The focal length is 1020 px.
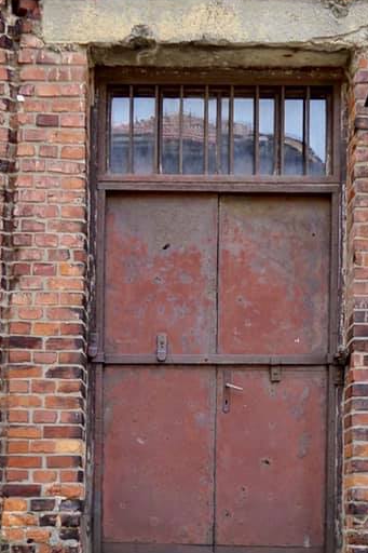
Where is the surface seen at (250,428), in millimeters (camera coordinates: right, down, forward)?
(390, 885, 5903)

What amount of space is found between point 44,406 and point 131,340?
0.70m

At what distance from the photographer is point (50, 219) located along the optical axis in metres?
5.69

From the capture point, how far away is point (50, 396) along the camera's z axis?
5.57m

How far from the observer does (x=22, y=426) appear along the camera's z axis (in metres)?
5.56

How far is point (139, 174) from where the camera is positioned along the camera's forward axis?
6.04 meters

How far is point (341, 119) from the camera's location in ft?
19.7

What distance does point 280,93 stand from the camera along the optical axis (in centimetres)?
610

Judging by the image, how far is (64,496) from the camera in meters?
5.50

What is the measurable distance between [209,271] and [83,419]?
45.1 inches

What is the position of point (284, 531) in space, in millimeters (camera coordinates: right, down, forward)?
(582, 1479, 5849)

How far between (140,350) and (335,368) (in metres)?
1.14

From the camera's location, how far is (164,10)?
19.0ft

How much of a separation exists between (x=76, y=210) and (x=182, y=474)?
1647 mm

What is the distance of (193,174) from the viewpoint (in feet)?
19.8

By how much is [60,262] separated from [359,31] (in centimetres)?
213

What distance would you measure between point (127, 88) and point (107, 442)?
2.11 metres

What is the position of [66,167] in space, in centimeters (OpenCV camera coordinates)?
(-66, -61, 571)
